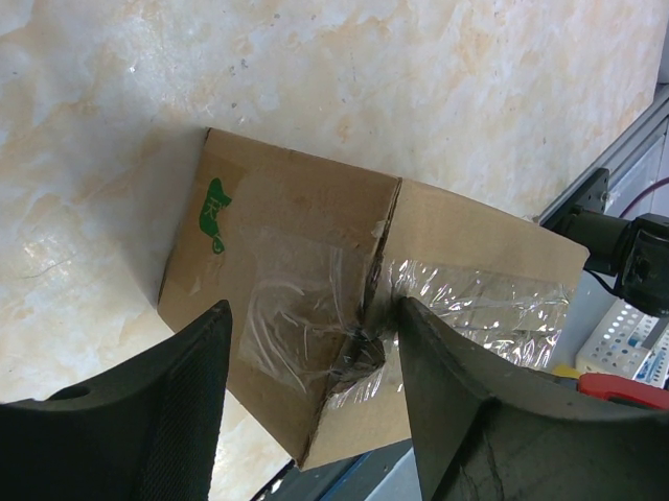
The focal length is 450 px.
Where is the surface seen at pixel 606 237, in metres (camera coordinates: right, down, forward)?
(0.280, -0.013, 0.473)

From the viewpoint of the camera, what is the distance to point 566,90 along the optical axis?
0.434 m

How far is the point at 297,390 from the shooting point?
0.468 ft

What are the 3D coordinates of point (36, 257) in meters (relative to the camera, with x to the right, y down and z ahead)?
(-0.120, 0.003, 0.175)

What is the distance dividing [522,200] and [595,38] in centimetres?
17.0

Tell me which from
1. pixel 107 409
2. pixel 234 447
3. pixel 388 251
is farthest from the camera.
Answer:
pixel 234 447

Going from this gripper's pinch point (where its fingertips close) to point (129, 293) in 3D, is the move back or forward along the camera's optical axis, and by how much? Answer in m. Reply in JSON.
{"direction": "forward", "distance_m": 0.058}

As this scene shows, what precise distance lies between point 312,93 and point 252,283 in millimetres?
122

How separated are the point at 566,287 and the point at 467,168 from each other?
152mm

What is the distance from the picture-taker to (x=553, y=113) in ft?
1.416

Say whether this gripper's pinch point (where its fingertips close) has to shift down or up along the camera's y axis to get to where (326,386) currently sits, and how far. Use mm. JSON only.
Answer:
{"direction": "down", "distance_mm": 22}

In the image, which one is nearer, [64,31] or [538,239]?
[64,31]

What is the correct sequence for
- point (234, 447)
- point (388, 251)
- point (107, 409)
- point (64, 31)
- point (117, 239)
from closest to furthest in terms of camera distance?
point (107, 409), point (388, 251), point (64, 31), point (117, 239), point (234, 447)

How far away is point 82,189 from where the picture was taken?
0.586 feet

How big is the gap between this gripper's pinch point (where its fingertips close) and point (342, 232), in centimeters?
2.8

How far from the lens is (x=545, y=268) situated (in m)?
0.215

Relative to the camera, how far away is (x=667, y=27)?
1.948 feet

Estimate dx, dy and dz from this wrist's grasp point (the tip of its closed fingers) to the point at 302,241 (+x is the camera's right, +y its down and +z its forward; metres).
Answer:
(-0.005, -0.022, 0.002)

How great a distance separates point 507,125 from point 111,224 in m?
0.322

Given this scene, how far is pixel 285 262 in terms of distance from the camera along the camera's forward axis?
155 millimetres

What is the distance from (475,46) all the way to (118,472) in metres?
0.339

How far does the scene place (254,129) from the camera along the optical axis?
0.733ft

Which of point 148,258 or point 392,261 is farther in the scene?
point 148,258

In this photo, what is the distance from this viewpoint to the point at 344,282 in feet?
0.450

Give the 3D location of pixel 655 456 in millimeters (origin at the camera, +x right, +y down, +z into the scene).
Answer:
(31, 20, 44)

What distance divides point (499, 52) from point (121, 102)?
0.279 metres

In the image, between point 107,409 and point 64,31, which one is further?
point 64,31
